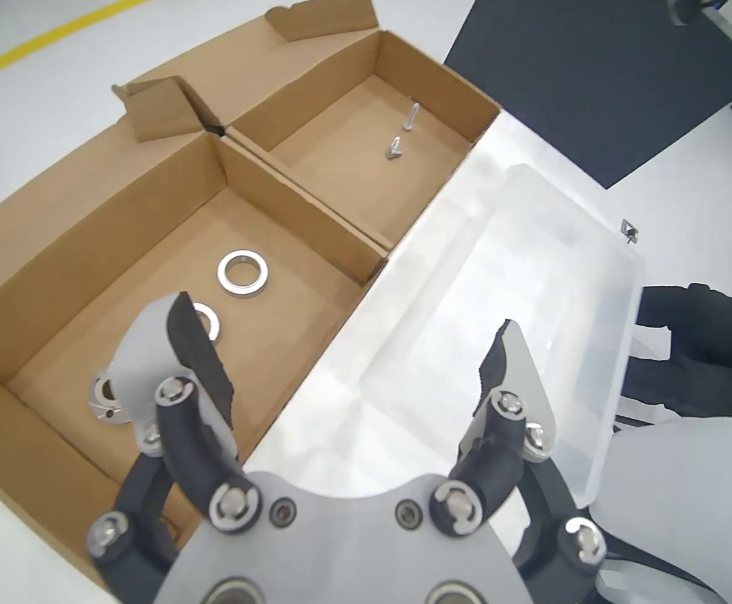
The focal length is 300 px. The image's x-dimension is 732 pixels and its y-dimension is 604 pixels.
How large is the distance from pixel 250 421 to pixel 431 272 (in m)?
0.266

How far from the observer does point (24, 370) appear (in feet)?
0.736

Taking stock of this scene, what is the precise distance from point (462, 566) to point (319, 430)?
247 millimetres

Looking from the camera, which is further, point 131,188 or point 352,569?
point 131,188

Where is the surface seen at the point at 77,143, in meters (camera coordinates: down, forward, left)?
(-0.602, 0.987, 1.086)

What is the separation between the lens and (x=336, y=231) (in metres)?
0.299

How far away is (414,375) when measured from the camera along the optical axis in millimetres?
326

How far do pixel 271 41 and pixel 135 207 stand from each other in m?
0.451

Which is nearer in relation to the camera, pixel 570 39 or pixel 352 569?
pixel 352 569

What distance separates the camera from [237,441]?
254mm

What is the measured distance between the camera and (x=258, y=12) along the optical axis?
151.7cm

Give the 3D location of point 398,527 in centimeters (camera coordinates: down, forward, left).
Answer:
(4.4, 5.7, -0.7)

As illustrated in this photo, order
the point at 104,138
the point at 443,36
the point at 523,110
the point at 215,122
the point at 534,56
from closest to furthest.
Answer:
the point at 215,122 < the point at 104,138 < the point at 534,56 < the point at 523,110 < the point at 443,36

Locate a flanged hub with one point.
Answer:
(105, 399)

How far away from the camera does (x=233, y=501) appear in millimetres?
56

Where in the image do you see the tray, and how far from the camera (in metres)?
(519,296), 0.407 metres

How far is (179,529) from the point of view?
21.7cm

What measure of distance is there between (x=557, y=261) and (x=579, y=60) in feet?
2.700

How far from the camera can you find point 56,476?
18.1 cm

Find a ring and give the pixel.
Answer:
[212,321]
